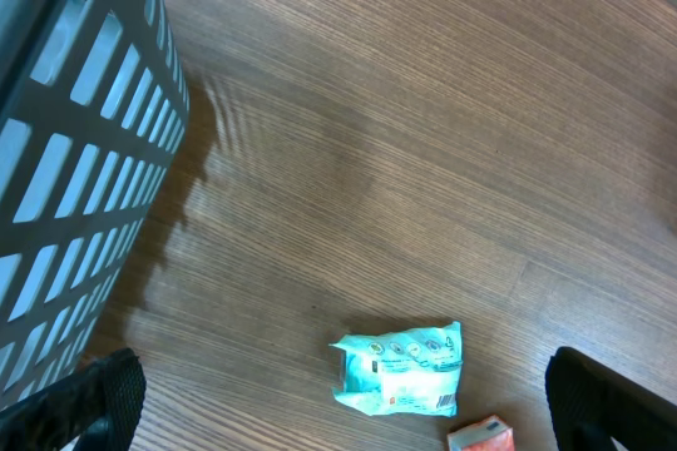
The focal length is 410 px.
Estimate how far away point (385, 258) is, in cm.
34.9
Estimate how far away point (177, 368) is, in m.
0.325
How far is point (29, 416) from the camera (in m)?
0.065
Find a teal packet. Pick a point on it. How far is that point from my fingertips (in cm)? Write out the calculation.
Where the fingertips would meet: pixel (343, 370), depth: about 9.5 cm
Teal packet: pixel (400, 370), depth: about 31.6 cm
Ahead = object depth - fingertip depth = 31.6 - 9.5 = 22.1 cm
Right of the fingertips: about 4.2 cm
Down from the fingertips: about 7.8 cm
Total distance = sqrt(ahead^2 + right^2 + down^2) = sqrt(22.1^2 + 4.2^2 + 7.8^2) = 23.8 cm
